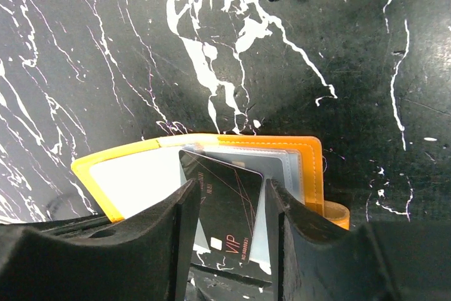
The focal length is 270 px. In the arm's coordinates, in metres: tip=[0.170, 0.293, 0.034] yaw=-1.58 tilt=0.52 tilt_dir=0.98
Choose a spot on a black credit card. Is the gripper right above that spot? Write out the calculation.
Black credit card: at (230, 183)
Spot straight below the gripper: (240, 173)
Error right in the picture ≈ -0.006 m
Error up in the picture ≈ -0.009 m
Picture right, in the arm's axes = (cos(yaw), sin(yaw)) = (cos(-1.58), sin(-1.58)) = (-0.009, -1.000)
Picture up, in the arm's axes = (-sin(yaw), cos(yaw)) = (1.000, -0.009)
Move = error right * picture right + error up * picture up = -0.006 * (-0.009, -1.000) + (-0.009) * (1.000, -0.009) = (-0.009, 0.006) m
Target = tip + move = (0.170, 0.293) + (-0.009, 0.006) = (0.161, 0.299) m
Distance to move = sqrt((-0.009)^2 + 0.006^2) = 0.011 m
Lined up (within 0.02 m)? 0.011 < 0.02, so yes
